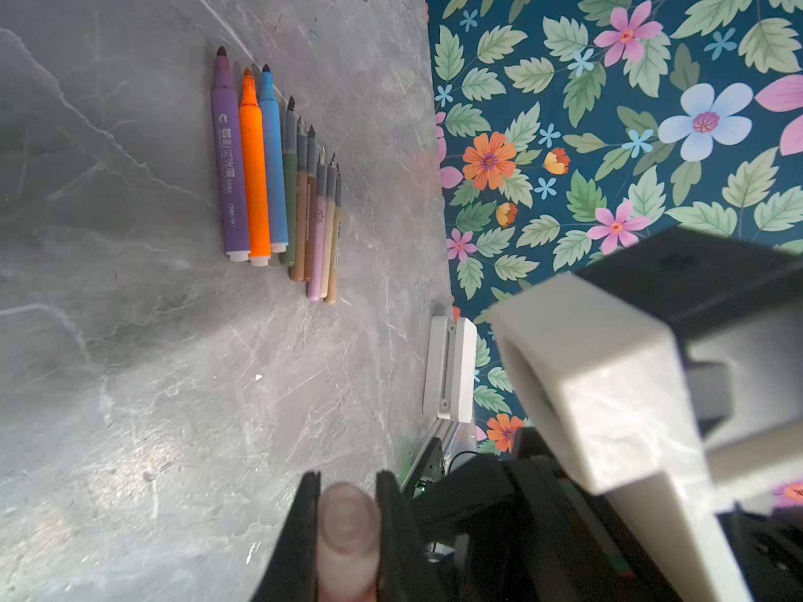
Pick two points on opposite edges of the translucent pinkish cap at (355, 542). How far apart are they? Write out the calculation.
Real size ≈ 1.3 cm
Edge pixels: (316, 541), (380, 543)
Size in the image = sqrt((380 - 316)^2 + (543 - 541)^2) = 64 px
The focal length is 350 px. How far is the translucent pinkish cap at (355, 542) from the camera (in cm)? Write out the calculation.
Depth = focal length * real size / size in the image = 350 * 1.3 / 64 = 7.1 cm
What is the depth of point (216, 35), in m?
0.223
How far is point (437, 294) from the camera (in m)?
0.570
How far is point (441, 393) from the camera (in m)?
0.509
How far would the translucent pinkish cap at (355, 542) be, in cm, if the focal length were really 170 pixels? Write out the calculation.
Depth = focal length * real size / size in the image = 170 * 1.3 / 64 = 3.5 cm
